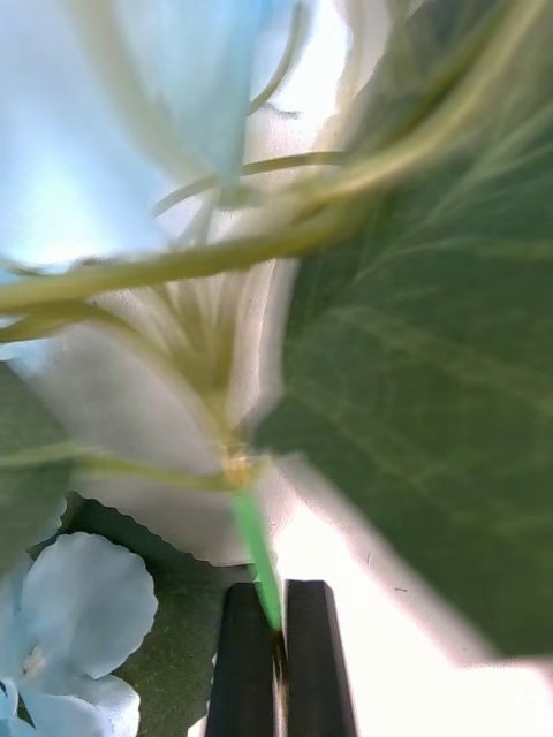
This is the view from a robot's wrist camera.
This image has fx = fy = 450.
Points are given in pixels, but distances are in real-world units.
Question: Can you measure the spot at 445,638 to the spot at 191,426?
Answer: 0.087 m

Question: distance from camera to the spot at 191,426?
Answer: 0.109 m

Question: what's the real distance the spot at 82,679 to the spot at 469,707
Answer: 0.102 m

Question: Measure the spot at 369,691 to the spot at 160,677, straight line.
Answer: 0.057 m

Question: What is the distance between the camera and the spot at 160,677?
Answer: 0.119 m

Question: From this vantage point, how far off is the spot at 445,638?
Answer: 0.119 m

